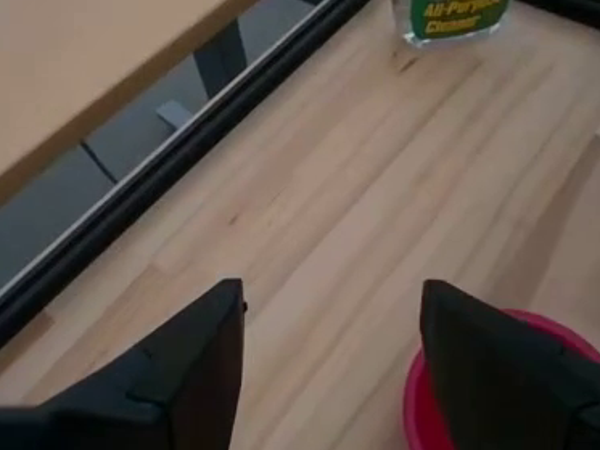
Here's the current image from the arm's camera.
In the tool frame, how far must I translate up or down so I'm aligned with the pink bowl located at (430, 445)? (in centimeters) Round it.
Move the gripper 15 centimeters down.

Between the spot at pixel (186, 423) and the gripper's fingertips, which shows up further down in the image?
The spot at pixel (186, 423) is further down in the image.

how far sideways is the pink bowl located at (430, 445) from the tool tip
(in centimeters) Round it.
My estimate is 6 centimeters right.

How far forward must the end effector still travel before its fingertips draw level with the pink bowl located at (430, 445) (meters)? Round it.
About 0.12 meters along the axis.

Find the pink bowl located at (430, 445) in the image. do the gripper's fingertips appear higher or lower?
The gripper's fingertips are higher in the image.

